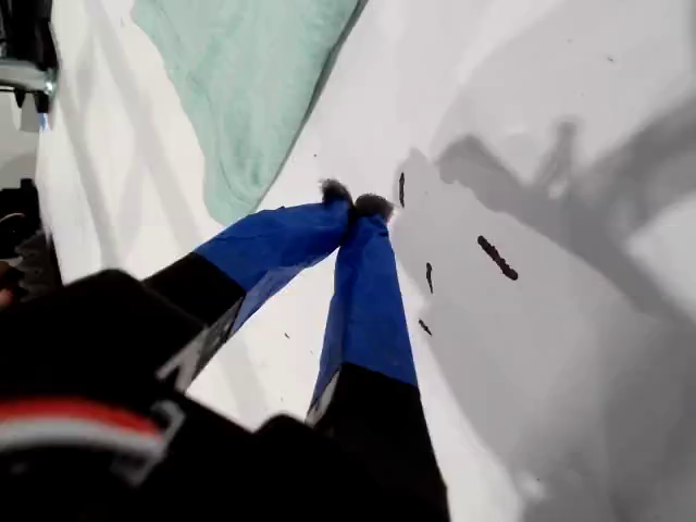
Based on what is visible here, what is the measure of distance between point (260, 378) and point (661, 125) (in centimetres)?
24.2

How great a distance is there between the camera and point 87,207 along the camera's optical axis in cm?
49.7

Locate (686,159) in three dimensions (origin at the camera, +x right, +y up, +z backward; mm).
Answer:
(87, 26, -137)

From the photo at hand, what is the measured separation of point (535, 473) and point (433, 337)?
58mm

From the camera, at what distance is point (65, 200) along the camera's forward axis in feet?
1.786

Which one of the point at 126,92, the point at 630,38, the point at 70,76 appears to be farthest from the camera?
the point at 70,76

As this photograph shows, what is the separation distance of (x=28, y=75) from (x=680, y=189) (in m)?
0.518

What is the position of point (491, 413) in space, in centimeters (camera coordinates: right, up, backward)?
(5.3, -5.6, -19.4)

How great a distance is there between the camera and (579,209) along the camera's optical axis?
159 millimetres

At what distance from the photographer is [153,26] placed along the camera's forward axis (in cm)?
33.4

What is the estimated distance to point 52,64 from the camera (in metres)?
0.488

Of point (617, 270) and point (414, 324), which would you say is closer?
point (617, 270)

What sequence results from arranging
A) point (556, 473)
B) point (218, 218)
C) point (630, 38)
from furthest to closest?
point (218, 218) > point (556, 473) > point (630, 38)

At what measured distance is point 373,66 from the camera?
0.691 ft

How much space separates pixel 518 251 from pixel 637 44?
6.7 cm

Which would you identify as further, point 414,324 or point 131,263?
point 131,263

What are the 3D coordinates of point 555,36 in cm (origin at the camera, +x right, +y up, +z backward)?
(6.1, 6.5, -15.7)

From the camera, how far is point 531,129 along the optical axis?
16.6 cm

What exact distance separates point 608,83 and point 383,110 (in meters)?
0.085

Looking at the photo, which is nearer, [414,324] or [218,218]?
[414,324]

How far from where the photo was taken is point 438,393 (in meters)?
0.211

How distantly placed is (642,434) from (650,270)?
4.9 centimetres

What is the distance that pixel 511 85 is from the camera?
16.9 cm
